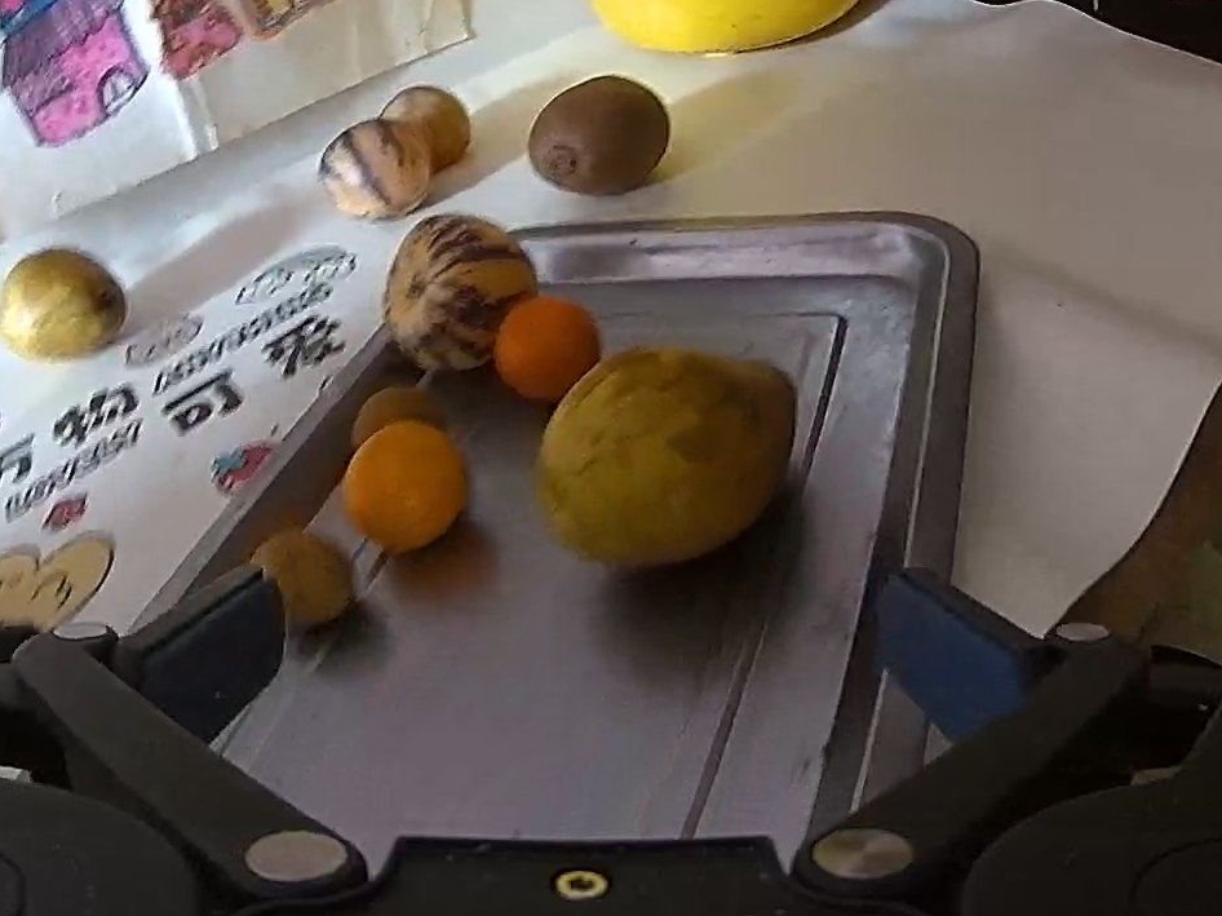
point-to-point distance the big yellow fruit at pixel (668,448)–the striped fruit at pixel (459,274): 12.0 cm
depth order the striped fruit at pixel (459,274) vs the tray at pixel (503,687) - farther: the striped fruit
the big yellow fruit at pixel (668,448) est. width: 5.5 cm
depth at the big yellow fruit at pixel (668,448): 20.5 cm
